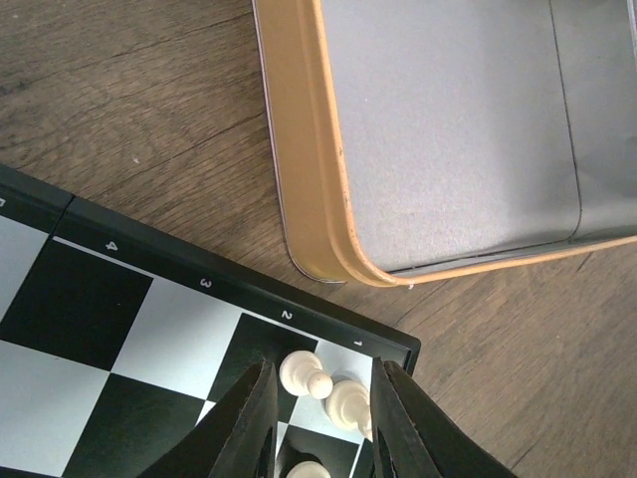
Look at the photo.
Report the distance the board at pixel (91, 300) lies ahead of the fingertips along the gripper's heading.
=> ~0.030 metres.
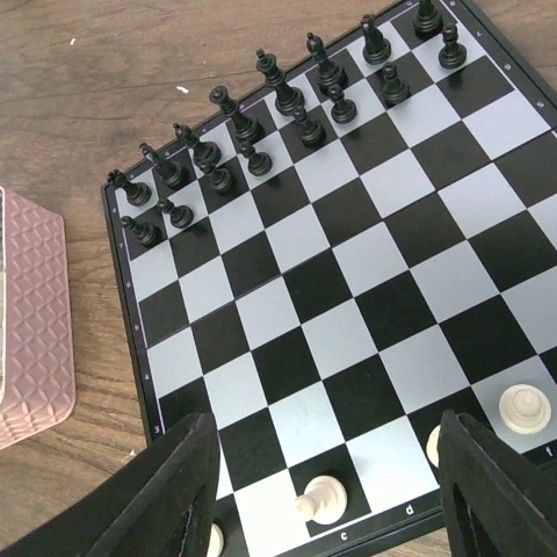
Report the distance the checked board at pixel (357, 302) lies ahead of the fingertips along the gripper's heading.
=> ~0.134 metres.
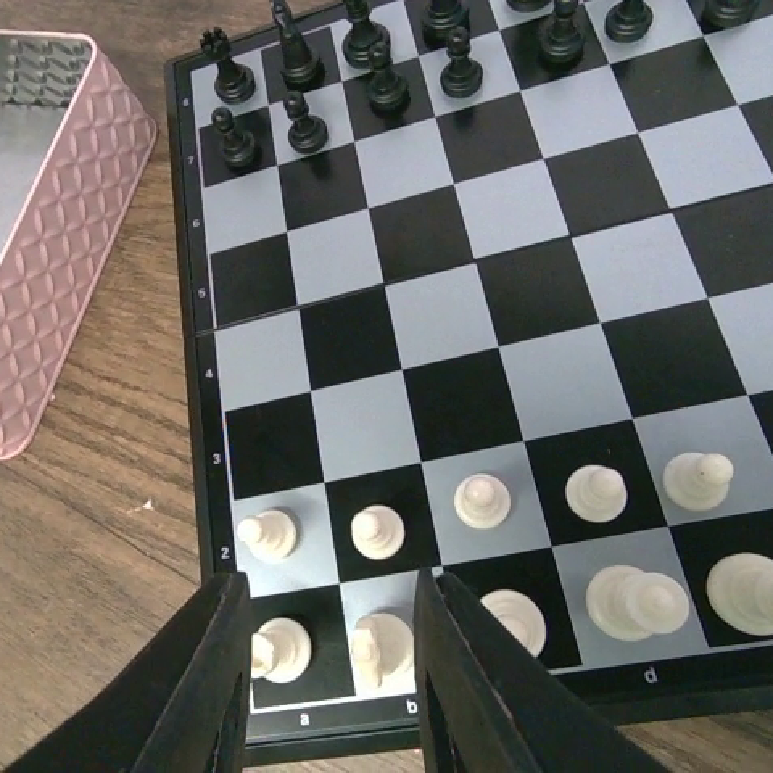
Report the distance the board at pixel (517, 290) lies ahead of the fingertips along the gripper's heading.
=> ~0.127 metres.
